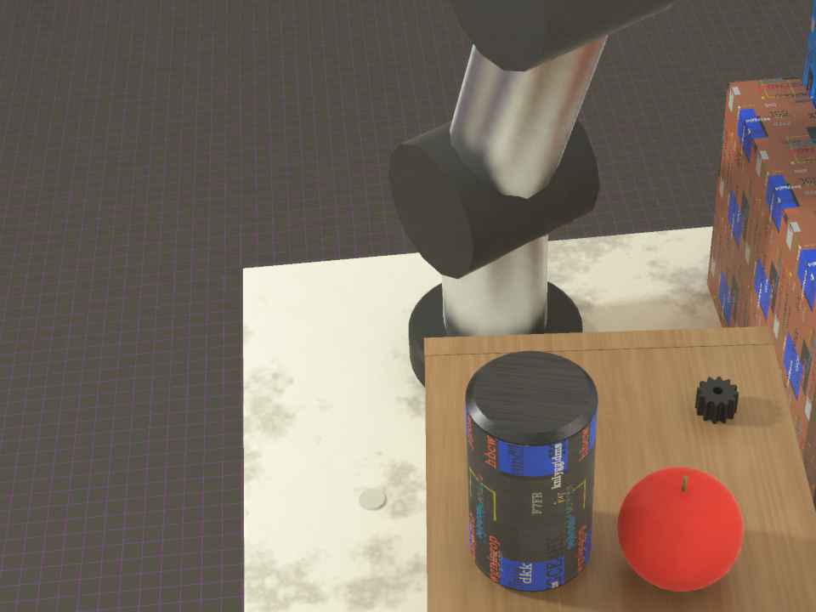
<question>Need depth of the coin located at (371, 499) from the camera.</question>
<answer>1.13 m</answer>
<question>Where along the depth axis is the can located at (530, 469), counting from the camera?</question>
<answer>0.77 m</answer>
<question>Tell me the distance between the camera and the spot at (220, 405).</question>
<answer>2.50 m</answer>
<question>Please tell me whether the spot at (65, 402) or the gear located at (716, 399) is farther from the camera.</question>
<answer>the spot at (65, 402)</answer>
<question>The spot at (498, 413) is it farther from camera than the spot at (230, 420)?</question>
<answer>no</answer>
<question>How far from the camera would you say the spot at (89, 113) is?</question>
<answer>3.14 m</answer>
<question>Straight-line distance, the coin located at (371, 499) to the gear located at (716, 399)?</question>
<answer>0.31 m</answer>
